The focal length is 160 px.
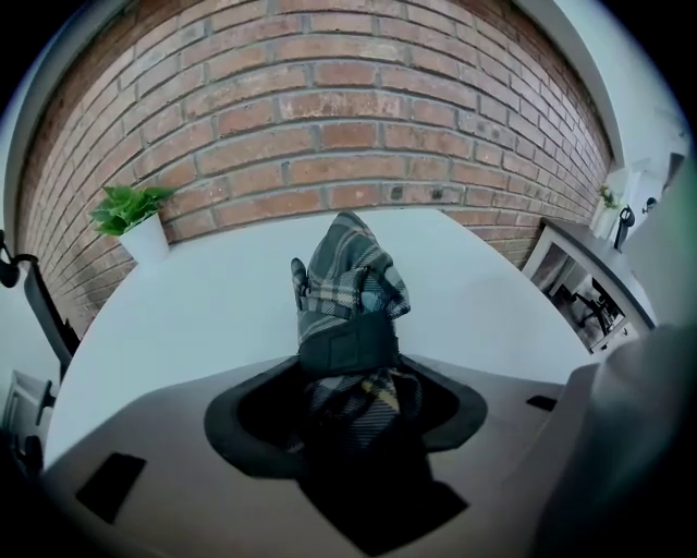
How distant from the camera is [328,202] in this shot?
338 millimetres

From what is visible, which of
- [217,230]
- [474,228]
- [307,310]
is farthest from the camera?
[474,228]

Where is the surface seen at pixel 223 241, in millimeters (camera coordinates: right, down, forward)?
(-270, -79, 301)

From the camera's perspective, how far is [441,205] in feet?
1.243

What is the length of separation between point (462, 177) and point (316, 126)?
0.364 metres

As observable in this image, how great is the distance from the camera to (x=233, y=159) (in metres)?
0.240

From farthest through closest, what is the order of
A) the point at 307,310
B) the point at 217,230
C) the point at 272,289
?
the point at 217,230
the point at 272,289
the point at 307,310

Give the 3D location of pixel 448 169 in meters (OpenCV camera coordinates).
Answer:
(0.240, -0.262, 0.320)

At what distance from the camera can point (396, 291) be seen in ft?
0.319

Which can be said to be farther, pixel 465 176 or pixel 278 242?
pixel 465 176

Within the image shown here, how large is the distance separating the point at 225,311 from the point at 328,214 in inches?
11.00

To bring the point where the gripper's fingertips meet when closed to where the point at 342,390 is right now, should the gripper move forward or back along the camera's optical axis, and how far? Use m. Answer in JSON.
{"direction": "back", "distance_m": 0.023}

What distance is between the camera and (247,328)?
15.7cm

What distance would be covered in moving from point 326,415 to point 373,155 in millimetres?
397

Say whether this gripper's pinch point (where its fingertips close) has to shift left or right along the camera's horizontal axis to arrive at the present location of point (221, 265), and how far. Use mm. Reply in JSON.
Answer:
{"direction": "left", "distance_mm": 227}

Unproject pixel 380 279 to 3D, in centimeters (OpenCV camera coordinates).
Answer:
(1.9, 0.1, 9.8)

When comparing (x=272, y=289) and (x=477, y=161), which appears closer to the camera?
(x=272, y=289)

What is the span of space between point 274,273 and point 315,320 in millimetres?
147

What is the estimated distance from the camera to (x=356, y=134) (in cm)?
25.7

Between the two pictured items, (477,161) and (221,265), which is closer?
(221,265)

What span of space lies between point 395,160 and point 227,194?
1.199ft

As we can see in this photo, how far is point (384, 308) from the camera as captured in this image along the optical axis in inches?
3.81

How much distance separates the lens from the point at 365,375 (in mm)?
87

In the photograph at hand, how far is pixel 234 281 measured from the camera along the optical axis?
212 mm

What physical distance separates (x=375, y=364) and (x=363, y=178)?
347 millimetres

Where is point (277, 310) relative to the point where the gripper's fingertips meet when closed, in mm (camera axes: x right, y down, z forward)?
(-89, -17, 65)

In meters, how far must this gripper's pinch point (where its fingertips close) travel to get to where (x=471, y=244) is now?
0.283
